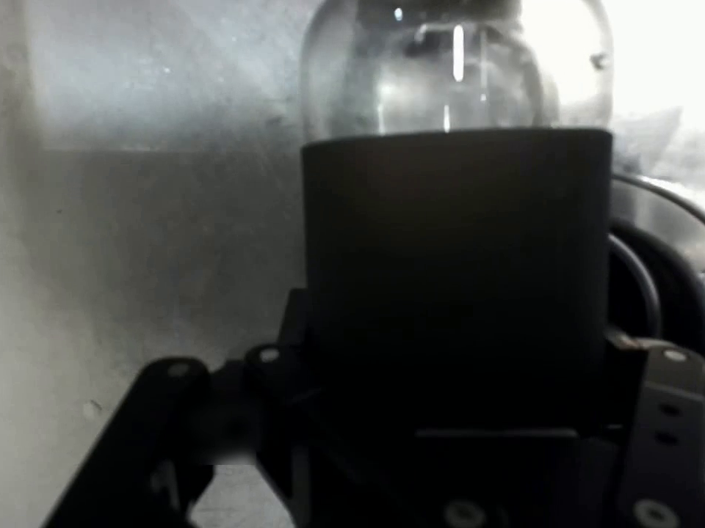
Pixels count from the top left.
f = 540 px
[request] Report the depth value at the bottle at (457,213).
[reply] It's 10.8 cm away.
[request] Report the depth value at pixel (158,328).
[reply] It's 21.3 cm away.
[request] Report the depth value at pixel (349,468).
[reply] It's 8.2 cm away.
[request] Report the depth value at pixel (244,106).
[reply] It's 19.0 cm away.
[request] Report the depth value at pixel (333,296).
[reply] It's 11.8 cm away.
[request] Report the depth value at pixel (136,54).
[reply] It's 19.7 cm away.
